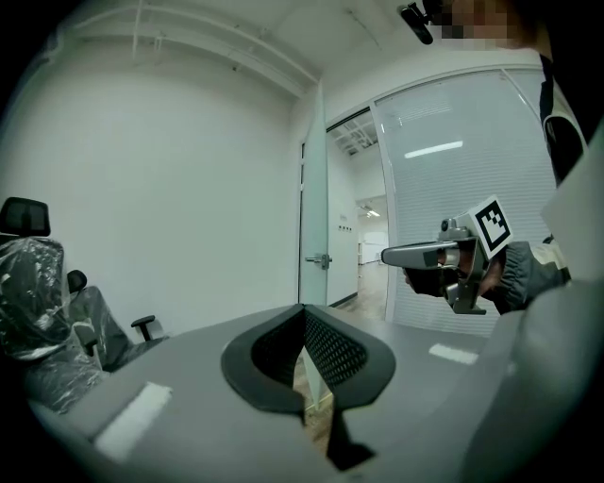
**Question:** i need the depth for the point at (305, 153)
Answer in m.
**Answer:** ~1.47 meters

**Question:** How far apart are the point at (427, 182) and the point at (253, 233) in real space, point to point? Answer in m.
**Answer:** ~1.42 meters

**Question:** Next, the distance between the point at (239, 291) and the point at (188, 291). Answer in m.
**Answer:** ~0.44 meters

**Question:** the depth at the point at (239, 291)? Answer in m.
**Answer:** ~1.21 meters

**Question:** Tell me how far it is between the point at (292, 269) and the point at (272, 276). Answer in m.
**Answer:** ~0.22 meters

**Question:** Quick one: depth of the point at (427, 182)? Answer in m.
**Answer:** ~0.66 meters

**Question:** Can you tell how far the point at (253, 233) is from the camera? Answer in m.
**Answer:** ~1.34 meters

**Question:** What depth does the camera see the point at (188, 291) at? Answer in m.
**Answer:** ~0.92 meters

